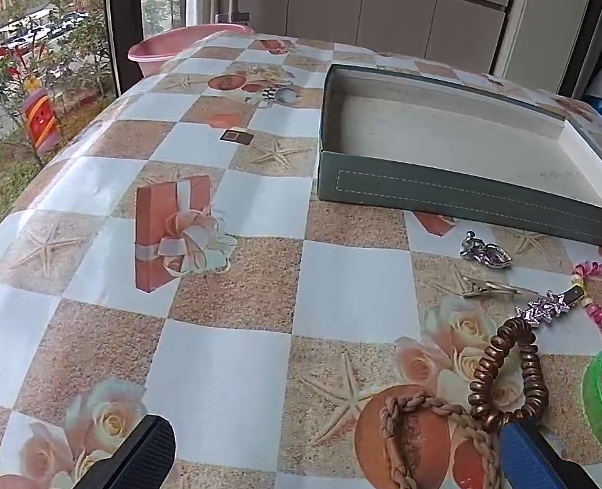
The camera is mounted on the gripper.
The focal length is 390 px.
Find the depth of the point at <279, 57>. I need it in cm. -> Roughly 49.4 centimetres.
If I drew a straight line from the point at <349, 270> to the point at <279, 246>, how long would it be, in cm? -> Close to 4.2 centimetres.
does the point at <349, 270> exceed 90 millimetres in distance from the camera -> yes
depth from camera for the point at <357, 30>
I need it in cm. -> 141.6 centimetres, roughly.
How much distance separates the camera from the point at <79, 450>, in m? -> It's roughly 0.124 metres from the lens.
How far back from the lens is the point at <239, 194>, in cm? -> About 25.6 centimetres from the camera.
